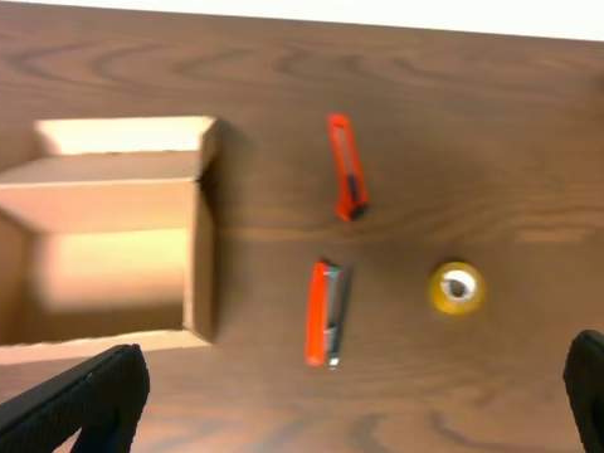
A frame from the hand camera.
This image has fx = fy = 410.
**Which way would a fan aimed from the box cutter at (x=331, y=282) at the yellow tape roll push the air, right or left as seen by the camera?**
Right.

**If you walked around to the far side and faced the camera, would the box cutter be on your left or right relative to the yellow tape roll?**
Right.

